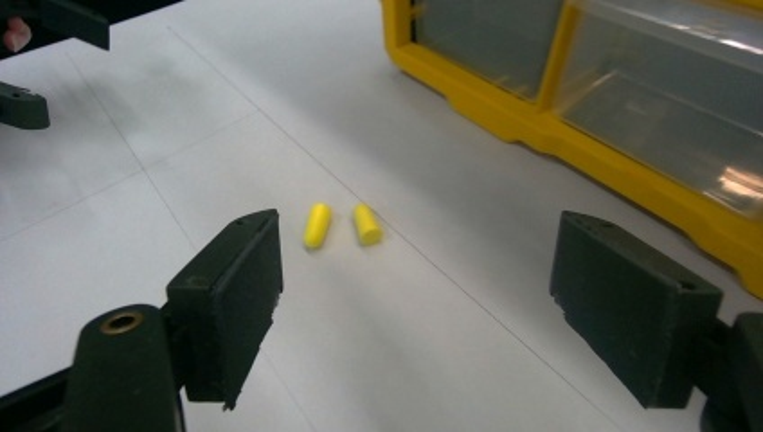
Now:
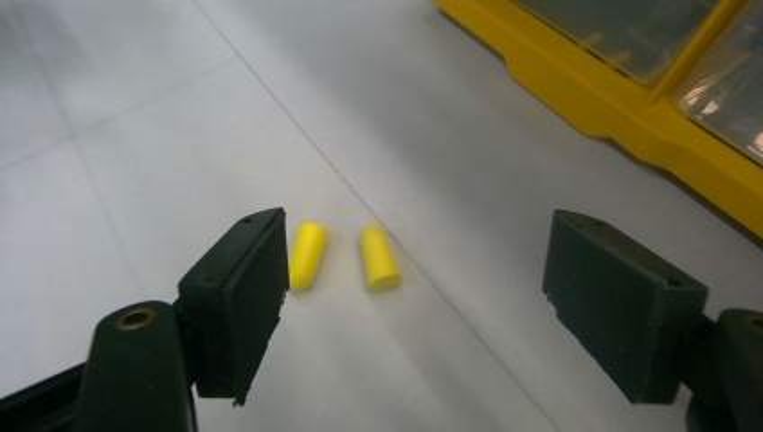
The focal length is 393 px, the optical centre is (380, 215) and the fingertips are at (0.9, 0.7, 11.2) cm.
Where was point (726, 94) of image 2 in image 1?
[576, 101]
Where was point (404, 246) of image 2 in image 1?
[383, 218]
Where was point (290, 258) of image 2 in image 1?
[302, 232]
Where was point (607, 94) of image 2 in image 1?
[512, 112]
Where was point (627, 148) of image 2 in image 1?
[529, 145]
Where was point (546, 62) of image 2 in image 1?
[473, 96]
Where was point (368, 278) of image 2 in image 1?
[359, 236]
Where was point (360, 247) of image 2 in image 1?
[352, 219]
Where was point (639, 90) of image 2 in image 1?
[530, 107]
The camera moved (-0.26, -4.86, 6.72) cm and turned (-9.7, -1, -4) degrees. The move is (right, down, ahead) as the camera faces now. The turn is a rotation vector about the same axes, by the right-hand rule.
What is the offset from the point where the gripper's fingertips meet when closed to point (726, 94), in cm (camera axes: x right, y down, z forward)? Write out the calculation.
In image 1: (576, 101)
Lens distortion: small
Corrected for the turn = (576, 101) rotated by (9.7, 1, 4) degrees = (608, 39)
Parallax in x = 608 − 726 = -118 px
Pixels from centre = 608 − 380 = 228 px
Depth = (focal length × move right − pixels from centre × move ahead) / parallax = (393 × (-0.26) − 228 × 6.72) / (-118) = (-102.18 − 1532.16) / (-118) = -1634.34 / (-118) = 13.9 cm
Right of the camera ≈ 12.4 cm
Down from the camera ≈ -4.3 cm
From the fingertips = (right, down, depth) − fingertips = (12.4, -4.3, 13.9) − (0.9, 0.7, 11.2) = (11.5, -5.0, 2.7) cm
Is that point where the fingertips would close? no
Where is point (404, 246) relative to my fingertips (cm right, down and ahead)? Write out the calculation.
In image 1: (383, 218)
Lens distortion: small
Corrected for the turn = (383, 218) rotated by (9.7, 1, 4) degrees = (392, 151)
Parallax in y = 151 − 246 = -95 px
Pixels from centre = 151 − 215 = -64 px
Depth = (focal length × move down − pixels from centre × move ahead) / parallax = (393 × (-4.86) − (-64) × 6.72) / (-95) = (-1909.98 − (-430.08)) / (-95) = -1479.9 / (-95) = 15.6 cm
Right of the camera = (x − centre x) × depth / focal length = (404 − 380) × 15.6 / 393 = 1.0 cm
Down from the camera = (y − centre y) × depth / focal length = (246 − 215) × 15.6 / 393 = 1.2 cm
From the fingertips = (right, down, depth) − fingertips = (1.0, 1.2, 15.6) − (0.9, 0.7, 11.2) = (0.1, 0.5, 4.4) cm
Is that point where the fingertips would close? no
